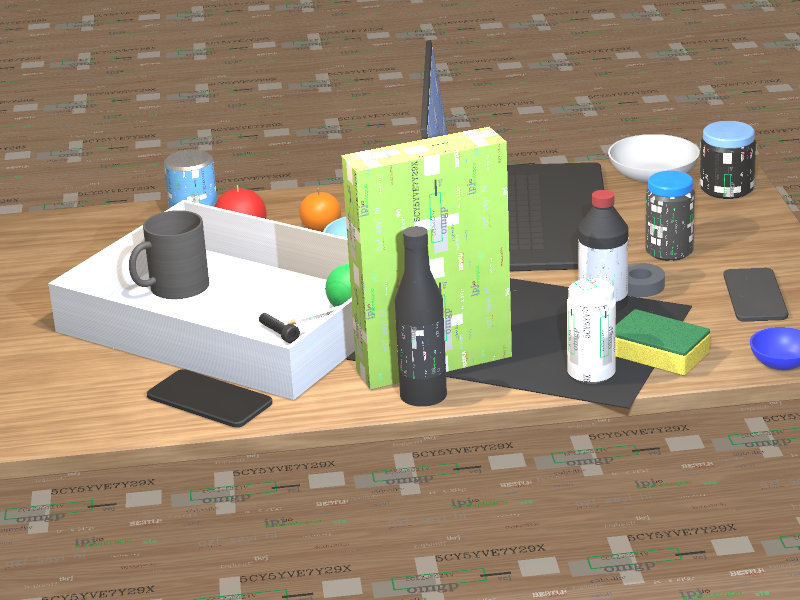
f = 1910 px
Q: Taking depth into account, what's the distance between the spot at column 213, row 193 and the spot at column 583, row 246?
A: That's roughly 0.62 m.
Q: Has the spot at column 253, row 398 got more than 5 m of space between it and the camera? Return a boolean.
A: False
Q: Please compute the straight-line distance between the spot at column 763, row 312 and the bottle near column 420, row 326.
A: Best guess: 0.51 m.
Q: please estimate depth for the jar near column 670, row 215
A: I'd say 2.70 m.
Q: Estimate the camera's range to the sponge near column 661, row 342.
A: Around 2.46 m.
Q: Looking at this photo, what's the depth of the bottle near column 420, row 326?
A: Estimated at 2.36 m.
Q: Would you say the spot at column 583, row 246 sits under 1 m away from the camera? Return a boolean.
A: False
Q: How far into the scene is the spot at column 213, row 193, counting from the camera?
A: The camera is 2.89 m from the spot at column 213, row 193.
